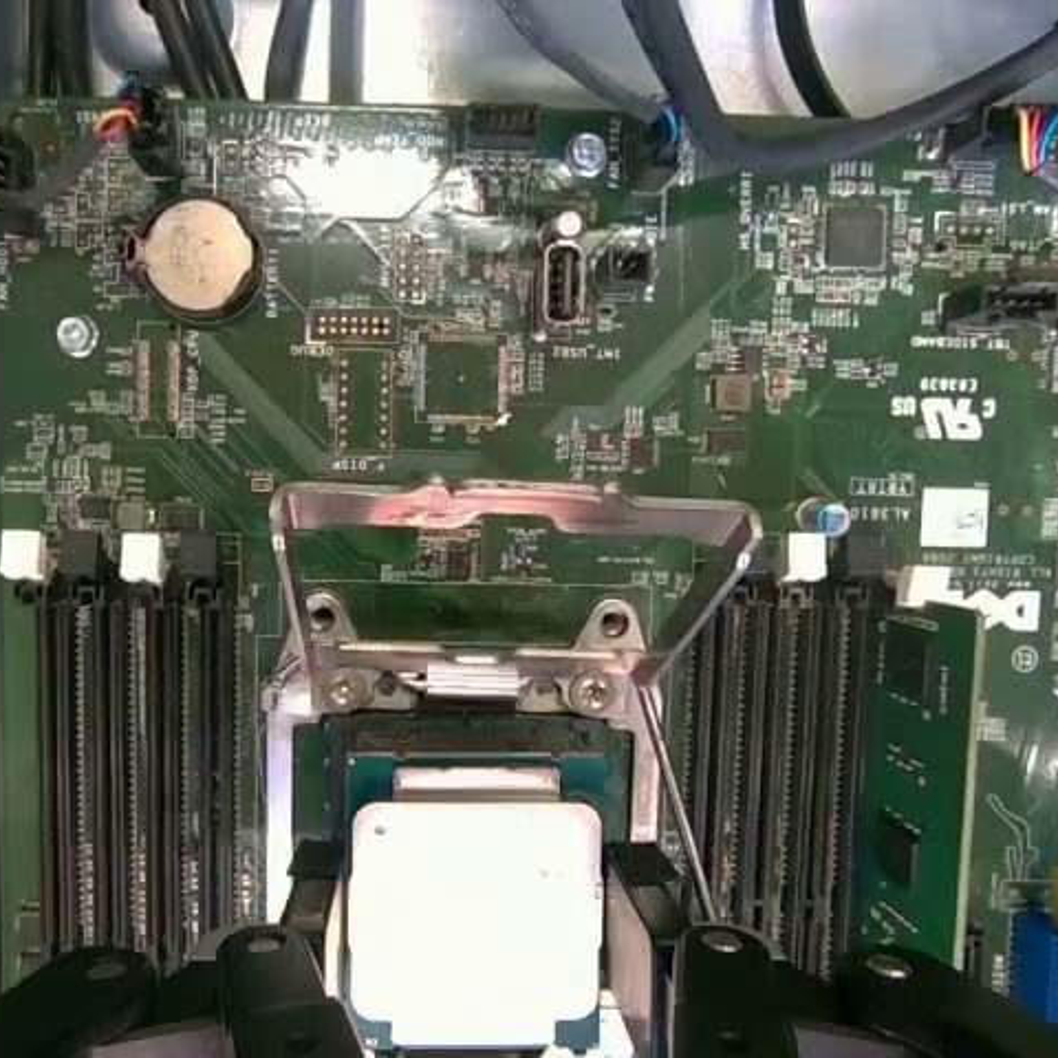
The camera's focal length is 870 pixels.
How should the motherboard at pixel (876, 351) be displaced, using the camera's left/right, up/down and forward/back directions, so that it sits where the chip at pixel (856, 230) is? (Unit: cm)
left: 0.5; up: 2.3; back: 0.2
Is a finger opening of 3cm too small for the chip?
no
